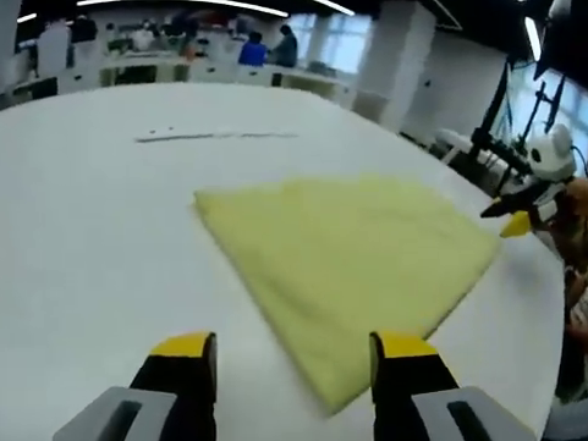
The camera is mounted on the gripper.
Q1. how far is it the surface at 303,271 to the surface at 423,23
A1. 15 feet

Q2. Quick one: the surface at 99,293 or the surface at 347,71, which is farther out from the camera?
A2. the surface at 347,71

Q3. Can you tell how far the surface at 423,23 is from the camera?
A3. 9 feet

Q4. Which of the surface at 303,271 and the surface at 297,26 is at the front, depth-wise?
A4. the surface at 303,271

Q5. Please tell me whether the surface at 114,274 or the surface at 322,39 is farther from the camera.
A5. the surface at 322,39

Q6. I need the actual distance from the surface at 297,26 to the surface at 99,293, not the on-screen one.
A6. 22 feet

